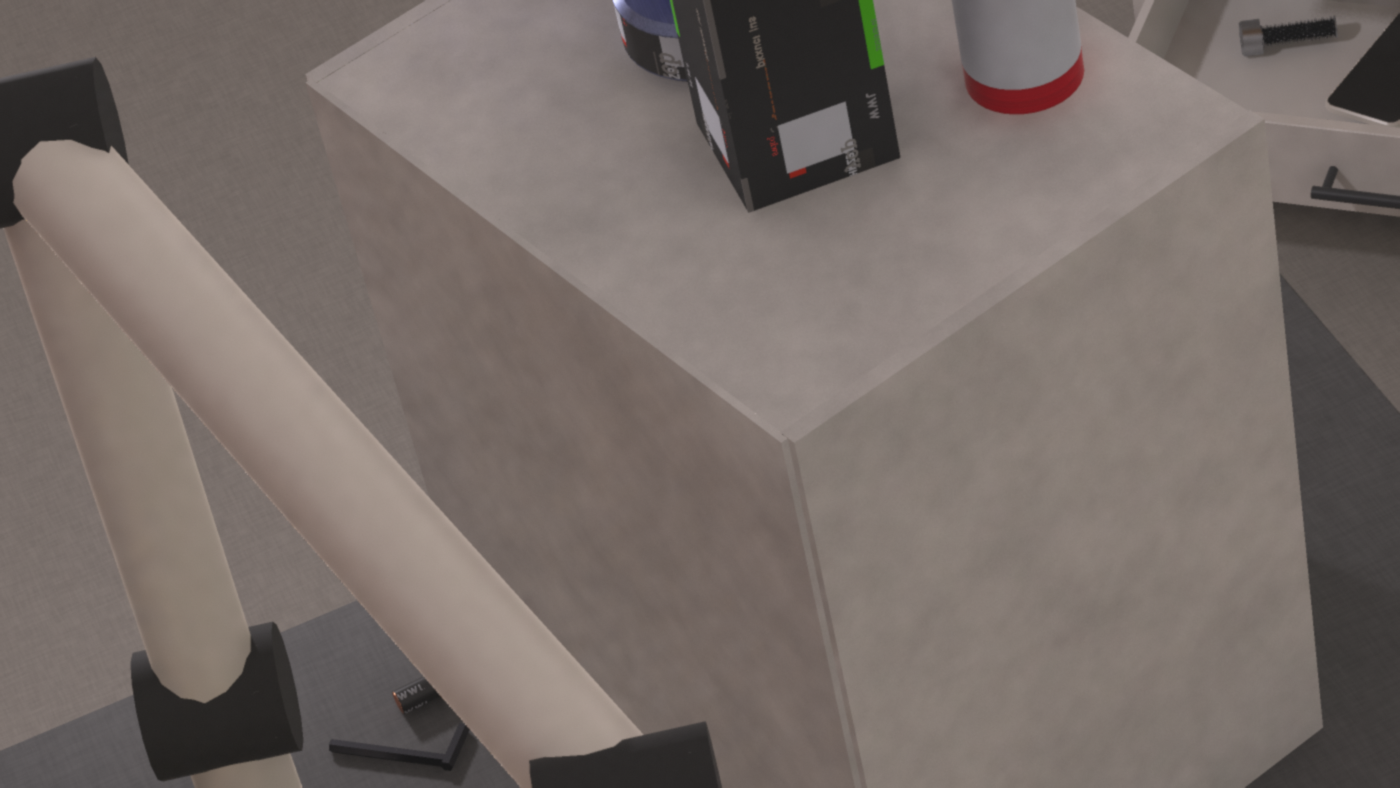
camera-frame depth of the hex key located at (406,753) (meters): 2.25
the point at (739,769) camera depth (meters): 2.05
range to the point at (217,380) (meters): 1.75
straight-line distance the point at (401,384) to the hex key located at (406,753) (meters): 0.22
